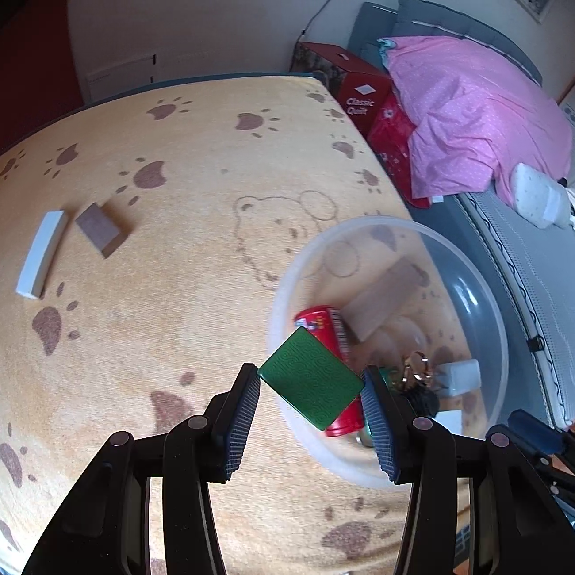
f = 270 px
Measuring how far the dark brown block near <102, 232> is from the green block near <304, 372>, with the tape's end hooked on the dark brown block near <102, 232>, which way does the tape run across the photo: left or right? right
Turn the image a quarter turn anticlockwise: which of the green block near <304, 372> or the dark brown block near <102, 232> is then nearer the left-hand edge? the dark brown block
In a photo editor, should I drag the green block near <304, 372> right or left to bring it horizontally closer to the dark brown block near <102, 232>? left
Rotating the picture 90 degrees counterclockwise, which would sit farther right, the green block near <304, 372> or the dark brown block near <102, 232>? the green block
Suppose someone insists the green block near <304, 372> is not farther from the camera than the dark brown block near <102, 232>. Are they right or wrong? right
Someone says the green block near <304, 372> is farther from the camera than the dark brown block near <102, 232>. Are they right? no
